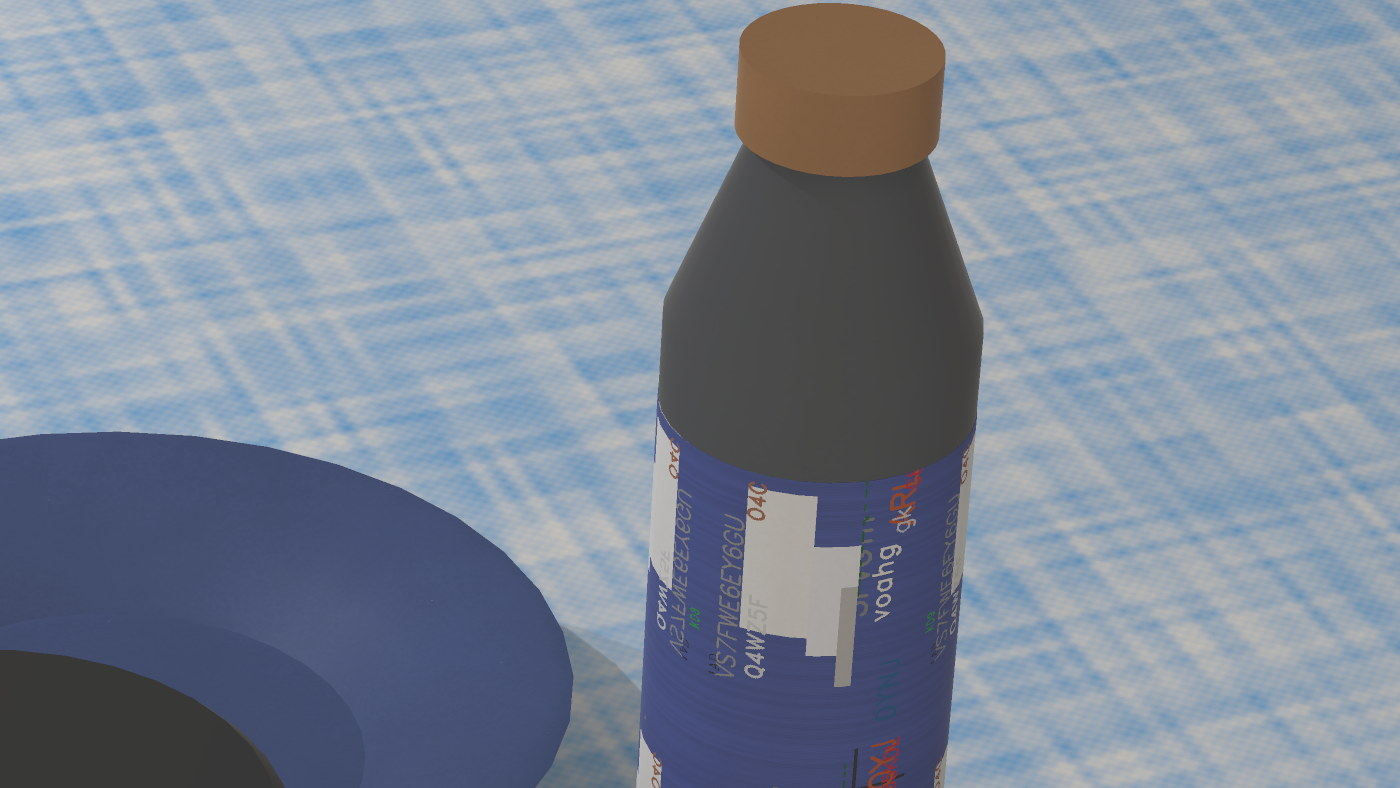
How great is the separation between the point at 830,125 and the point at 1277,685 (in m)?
0.182

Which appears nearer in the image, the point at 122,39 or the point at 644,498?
the point at 644,498

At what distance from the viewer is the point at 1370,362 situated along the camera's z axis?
1.004 metres

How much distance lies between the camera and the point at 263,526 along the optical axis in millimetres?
909

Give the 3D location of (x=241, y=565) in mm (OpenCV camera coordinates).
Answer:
(-77, 29, 905)

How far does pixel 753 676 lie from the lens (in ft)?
2.647

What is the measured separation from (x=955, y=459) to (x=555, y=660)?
96 millimetres

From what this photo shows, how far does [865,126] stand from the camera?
0.769m

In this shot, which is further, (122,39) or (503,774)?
(122,39)

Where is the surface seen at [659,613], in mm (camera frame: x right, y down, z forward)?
(-6, 33, 817)

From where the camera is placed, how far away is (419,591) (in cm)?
89.2

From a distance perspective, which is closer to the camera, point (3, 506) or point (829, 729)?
point (829, 729)

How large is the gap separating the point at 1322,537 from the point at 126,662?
0.214 m

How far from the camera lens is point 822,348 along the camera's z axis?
2.559ft

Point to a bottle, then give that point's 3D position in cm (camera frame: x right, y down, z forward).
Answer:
(814, 430), at (1.7, 0.5, 78.4)

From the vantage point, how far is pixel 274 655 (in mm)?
892

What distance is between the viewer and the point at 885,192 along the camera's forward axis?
0.778 m

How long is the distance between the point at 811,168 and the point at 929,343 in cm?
3.3
